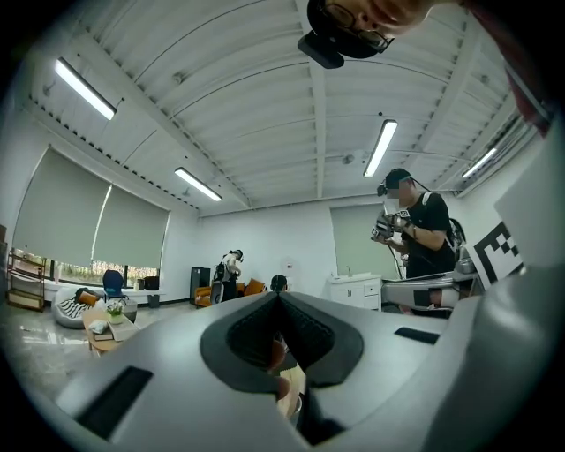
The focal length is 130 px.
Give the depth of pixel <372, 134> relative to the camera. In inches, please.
Around 61.5 inches.
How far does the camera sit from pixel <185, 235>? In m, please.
Around 3.596 meters.
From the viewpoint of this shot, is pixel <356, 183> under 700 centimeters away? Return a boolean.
True
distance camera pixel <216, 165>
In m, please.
Around 2.203 meters.
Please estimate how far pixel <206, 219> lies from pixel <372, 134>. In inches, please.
Around 186.7 inches.
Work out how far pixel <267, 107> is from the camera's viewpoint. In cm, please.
Around 129.0 centimeters.
